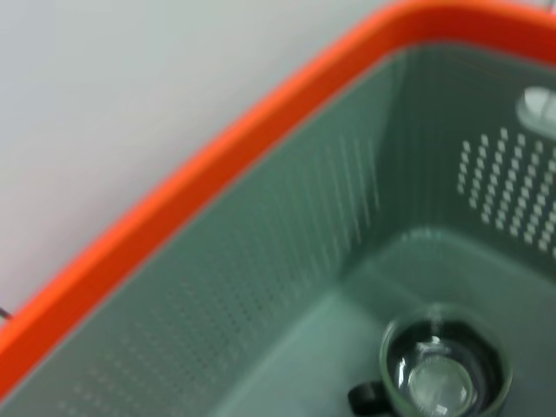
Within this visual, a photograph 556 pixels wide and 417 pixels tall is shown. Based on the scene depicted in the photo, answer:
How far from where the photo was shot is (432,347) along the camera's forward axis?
35.2 cm

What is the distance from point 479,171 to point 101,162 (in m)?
0.229

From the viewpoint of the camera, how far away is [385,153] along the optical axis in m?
0.338

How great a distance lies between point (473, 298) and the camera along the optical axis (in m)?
0.376

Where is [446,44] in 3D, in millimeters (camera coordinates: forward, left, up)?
(281, -91, 88)

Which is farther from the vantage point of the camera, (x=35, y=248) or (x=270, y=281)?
(x=270, y=281)

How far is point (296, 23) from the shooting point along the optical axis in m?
0.284

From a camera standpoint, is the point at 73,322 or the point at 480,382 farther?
the point at 480,382

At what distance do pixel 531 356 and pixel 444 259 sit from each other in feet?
0.282

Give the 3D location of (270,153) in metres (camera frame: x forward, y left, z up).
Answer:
(0.267, 0.001, 0.030)

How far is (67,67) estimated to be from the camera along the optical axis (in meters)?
0.212

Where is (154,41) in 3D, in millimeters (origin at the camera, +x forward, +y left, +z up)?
(232, 51, 74)

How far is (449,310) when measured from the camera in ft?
1.111

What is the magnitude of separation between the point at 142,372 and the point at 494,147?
23.9 cm

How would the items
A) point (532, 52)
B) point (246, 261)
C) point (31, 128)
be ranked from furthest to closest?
point (246, 261), point (532, 52), point (31, 128)

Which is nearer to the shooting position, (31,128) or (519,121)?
(31,128)

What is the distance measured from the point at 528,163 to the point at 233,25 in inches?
7.30

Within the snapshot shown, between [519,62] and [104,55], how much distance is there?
0.198m

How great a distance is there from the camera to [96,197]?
0.840 feet

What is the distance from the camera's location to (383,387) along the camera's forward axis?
0.331 meters

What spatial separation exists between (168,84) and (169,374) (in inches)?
6.56

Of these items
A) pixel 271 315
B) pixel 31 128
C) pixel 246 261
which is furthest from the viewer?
pixel 271 315

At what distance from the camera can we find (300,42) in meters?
0.293
